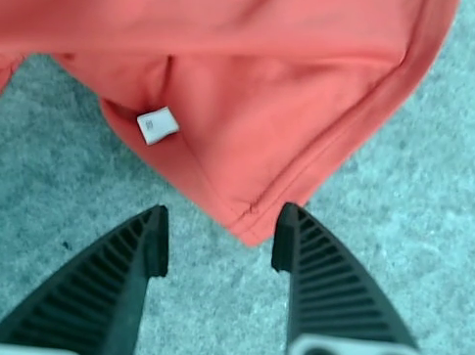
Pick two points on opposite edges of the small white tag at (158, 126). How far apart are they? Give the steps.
Physical size ≈ 1.3 cm
Edge pixels: (153, 111), (163, 138)
Size in pixels = √((163 − 153)² + (138 − 111)²) = 29 px
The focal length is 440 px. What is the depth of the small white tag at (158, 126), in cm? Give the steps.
Distance = focal length × physical size ÷ size in pixels = 440 × 1.3 ÷ 29 = 19.7 cm
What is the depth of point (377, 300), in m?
0.09
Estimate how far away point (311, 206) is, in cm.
21.1
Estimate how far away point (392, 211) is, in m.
0.22
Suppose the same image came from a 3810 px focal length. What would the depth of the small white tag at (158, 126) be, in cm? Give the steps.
Distance = focal length × physical size ÷ size in pixels = 3810 × 1.3 ÷ 29 = 170.8 cm
